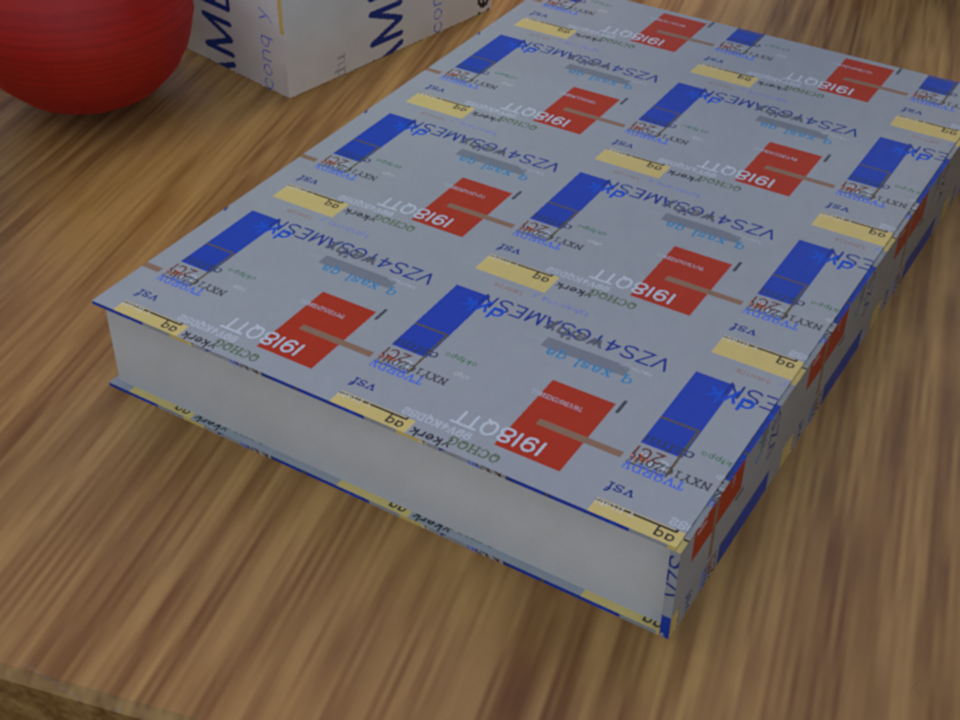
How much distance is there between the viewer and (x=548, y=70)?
0.390m

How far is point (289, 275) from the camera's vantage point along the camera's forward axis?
1.011ft

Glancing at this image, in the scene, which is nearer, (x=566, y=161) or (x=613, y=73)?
(x=566, y=161)

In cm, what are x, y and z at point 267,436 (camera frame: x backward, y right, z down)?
(-29.5, -4.6, 1.7)

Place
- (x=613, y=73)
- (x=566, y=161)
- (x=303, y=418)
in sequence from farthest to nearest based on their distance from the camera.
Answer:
1. (x=613, y=73)
2. (x=566, y=161)
3. (x=303, y=418)

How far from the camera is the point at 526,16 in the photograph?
1.374ft

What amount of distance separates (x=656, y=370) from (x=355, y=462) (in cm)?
6.6

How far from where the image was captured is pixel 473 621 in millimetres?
260

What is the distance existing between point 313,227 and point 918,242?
0.157 m

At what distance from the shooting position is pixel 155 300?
0.984 ft

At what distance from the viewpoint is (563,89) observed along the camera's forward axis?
38.1cm

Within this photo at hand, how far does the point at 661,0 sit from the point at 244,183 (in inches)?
7.28

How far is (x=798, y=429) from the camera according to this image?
0.979ft

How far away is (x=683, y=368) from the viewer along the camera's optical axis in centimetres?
28.2

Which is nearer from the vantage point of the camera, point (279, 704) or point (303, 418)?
point (279, 704)

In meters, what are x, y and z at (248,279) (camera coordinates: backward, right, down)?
(-0.307, -0.052, -0.018)

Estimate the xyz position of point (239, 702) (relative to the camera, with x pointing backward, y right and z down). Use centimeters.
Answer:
(-24.5, -4.3, 6.2)

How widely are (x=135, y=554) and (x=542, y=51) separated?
202mm

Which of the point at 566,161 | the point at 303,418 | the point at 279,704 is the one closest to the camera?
the point at 279,704

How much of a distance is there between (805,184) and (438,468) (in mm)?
133

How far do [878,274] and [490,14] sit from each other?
209mm

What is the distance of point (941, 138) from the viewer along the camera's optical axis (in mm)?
360
